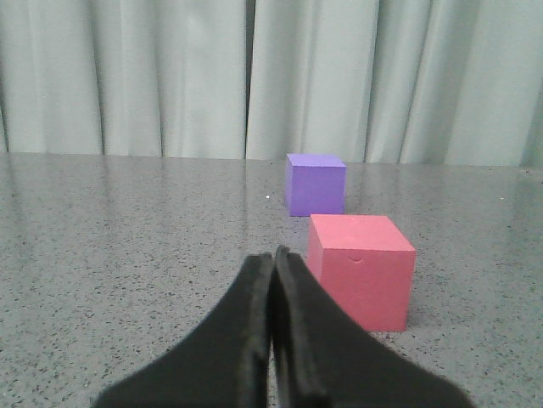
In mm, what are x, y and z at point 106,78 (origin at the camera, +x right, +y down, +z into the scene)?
(-273, -175, 690)

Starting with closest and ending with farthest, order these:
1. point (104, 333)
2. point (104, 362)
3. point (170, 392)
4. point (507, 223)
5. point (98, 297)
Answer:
1. point (170, 392)
2. point (104, 362)
3. point (104, 333)
4. point (98, 297)
5. point (507, 223)

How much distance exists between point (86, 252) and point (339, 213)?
0.265m

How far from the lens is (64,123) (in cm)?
69.1

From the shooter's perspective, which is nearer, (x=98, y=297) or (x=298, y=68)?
(x=98, y=297)

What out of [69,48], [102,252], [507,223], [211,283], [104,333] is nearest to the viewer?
[104,333]

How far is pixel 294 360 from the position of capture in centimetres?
7.3

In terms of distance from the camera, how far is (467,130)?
0.753 m

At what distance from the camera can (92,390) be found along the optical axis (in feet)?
0.726

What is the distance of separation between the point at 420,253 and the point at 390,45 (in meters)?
0.424

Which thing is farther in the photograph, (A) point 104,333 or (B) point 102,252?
(B) point 102,252

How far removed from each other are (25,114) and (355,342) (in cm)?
76.0

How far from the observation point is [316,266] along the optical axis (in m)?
0.285

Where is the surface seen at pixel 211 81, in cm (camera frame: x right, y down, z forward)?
(-10.1, -17.3, 69.6)

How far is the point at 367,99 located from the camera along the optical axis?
710 millimetres

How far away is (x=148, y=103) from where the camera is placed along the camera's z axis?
69.2 cm

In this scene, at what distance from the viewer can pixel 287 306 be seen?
0.297 ft

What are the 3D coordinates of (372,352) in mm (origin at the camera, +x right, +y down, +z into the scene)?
(17, 28, 70)

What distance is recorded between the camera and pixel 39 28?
0.642 meters

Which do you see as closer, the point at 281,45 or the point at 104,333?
the point at 104,333

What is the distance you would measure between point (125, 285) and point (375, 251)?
0.191 meters

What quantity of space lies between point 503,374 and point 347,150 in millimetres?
518

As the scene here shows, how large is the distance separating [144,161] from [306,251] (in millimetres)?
400
